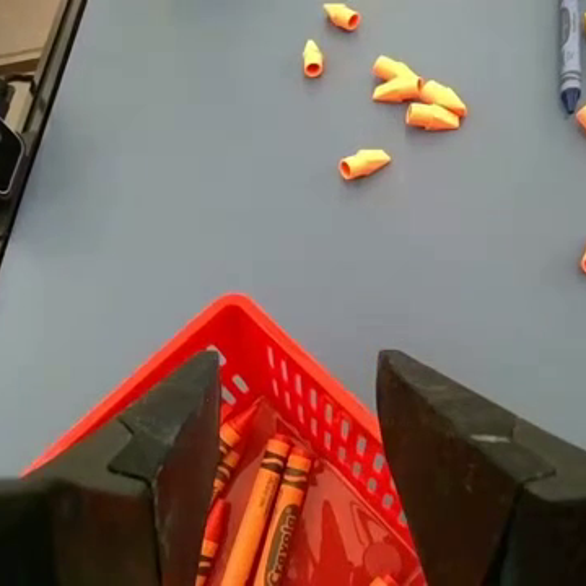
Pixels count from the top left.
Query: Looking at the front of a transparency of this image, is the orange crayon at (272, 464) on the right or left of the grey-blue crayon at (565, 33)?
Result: Left
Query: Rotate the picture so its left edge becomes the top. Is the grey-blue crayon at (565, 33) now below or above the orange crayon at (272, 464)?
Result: Below
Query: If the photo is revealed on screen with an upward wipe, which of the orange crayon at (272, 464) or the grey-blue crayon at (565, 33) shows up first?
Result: The orange crayon
